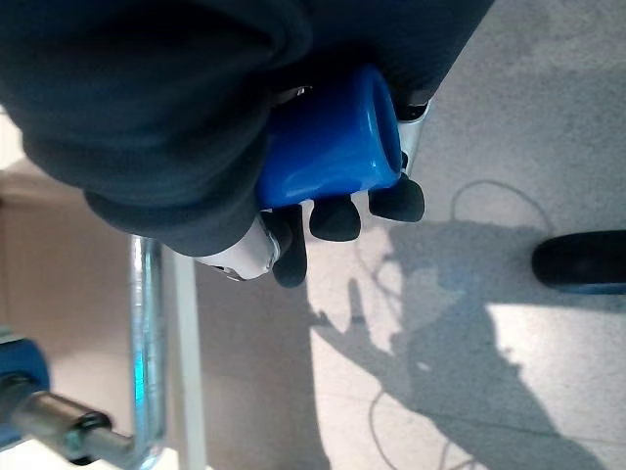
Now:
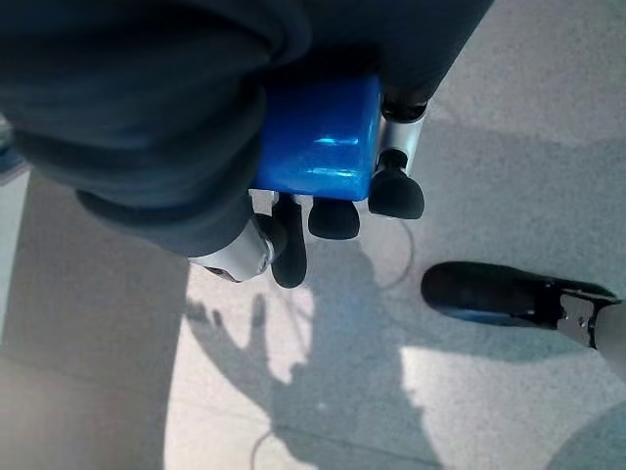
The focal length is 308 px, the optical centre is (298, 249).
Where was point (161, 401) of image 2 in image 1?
[309, 393]
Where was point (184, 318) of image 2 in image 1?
[311, 325]
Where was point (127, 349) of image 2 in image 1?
[274, 354]
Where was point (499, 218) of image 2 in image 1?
[609, 180]
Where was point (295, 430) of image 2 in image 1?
[428, 412]
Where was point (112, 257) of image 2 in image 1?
[249, 284]
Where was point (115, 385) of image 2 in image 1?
[272, 382]
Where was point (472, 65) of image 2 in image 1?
[542, 29]
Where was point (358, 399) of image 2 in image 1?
[485, 381]
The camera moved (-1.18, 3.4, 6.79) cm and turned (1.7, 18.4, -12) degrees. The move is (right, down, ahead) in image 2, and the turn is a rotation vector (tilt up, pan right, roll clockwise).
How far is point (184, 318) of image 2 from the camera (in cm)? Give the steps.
In image 1: (311, 325)
Lens distortion: small
Without the rotation = (311, 325) rotated by (-1.7, -18.4, 12) degrees = (192, 329)
Parallax in y = 329 - 318 = 11 px
Pixels from centre = 329 - 249 = 80 px
Depth = (focal length * move down - pixels from centre * move ahead) / parallax = (308 * 3.4 - 80 * 6.79) / 11 = (1047.2 - 543.2) / 11 = 504 / 11 = 45.8 cm
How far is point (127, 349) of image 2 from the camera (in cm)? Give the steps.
In image 1: (274, 354)
Lens distortion: small
Without the rotation = (274, 354) rotated by (-1.7, -18.4, 12) degrees = (142, 356)
Parallax in x = 142 - 127 = 15 px
Pixels from centre = 142 - 298 = -156 px
Depth = (focal length * move right - pixels from centre * move ahead) / parallax = (308 * (-1.18) - (-156) * 6.79) / 15 = (-363.44 - (-1059.24)) / 15 = 695.8 / 15 = 46.4 cm
